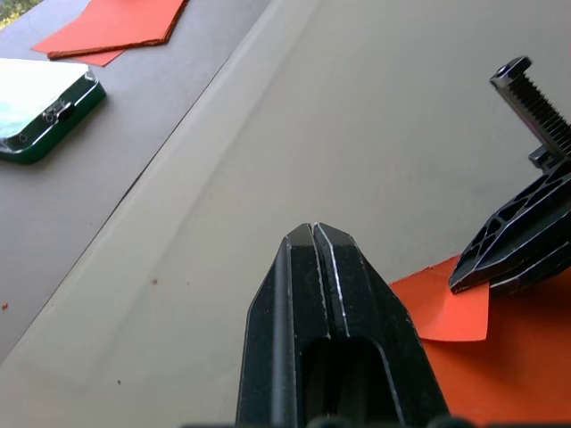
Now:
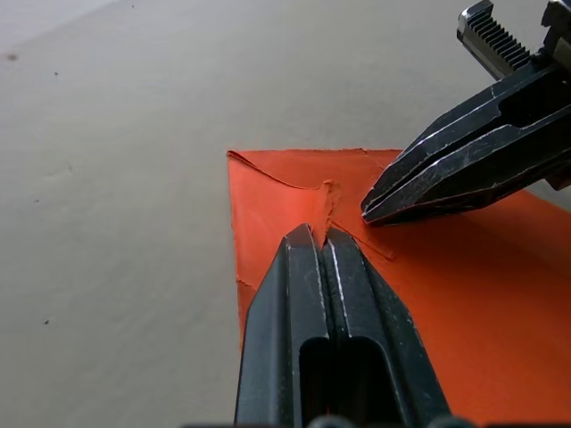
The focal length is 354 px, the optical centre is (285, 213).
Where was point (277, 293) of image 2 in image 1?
on the gripper
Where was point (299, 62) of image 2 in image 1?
[349, 193]
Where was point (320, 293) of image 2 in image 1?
on the gripper
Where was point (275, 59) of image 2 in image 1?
[329, 197]
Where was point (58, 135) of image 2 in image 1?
[206, 335]
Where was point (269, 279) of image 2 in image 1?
on the gripper
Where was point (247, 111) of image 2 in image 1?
hidden
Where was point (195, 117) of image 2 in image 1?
hidden
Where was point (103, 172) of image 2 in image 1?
hidden
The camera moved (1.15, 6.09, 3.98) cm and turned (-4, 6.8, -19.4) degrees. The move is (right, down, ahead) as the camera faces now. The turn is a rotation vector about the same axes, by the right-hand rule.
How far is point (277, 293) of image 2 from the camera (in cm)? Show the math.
Same point in image 1: it moves with the camera, so can't triangulate
Depth ≈ 6.6 cm
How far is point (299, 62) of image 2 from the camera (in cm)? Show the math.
Same point in image 1: (349, 193)
Lens distortion: small
Corrected for the turn = (349, 193) rotated by (4, -6.8, 19.4) degrees = (314, 184)
Parallax in y = 184 − 62 = 122 px
Pixels from centre = 184 − 213 = -29 px
Depth = (focal length × move down − pixels from centre × move ahead) / parallax = (354 × 6.09 − (-29) × 3.98) / 122 = (2155.86 − (-115.42)) / 122 = 2271.28 / 122 = 18.6 cm
